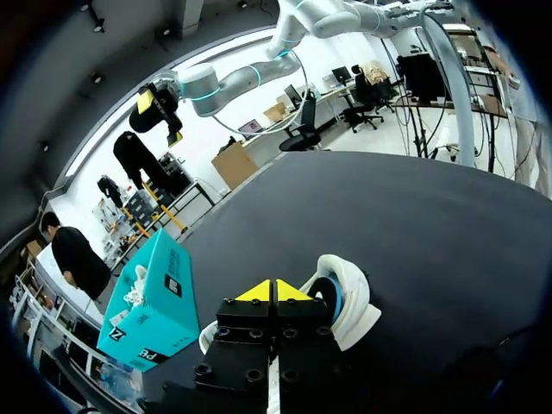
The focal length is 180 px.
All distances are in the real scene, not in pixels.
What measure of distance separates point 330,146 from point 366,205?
9.194ft

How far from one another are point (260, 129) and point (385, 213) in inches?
113.65

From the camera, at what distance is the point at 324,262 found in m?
0.170

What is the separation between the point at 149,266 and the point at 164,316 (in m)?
0.133

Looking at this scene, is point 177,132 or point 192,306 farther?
point 192,306

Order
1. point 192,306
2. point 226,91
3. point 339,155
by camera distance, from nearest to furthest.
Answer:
point 192,306 → point 226,91 → point 339,155

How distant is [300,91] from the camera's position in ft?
10.069

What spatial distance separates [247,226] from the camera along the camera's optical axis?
57.2 cm

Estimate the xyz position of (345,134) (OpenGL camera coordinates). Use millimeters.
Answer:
(1283, 1399, -2909)

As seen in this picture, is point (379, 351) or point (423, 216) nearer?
point (379, 351)

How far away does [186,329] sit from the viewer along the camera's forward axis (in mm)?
288

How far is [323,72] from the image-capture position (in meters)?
3.202

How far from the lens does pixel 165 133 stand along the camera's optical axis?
2.408m

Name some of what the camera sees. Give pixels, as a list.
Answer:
- shoe (345,297)

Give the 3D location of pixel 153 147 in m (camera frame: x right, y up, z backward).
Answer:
(-1.981, 1.061, -2.387)

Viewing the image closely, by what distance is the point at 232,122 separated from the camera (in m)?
2.824

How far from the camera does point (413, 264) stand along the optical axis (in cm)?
20.9

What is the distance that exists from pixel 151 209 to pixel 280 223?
2.577 meters
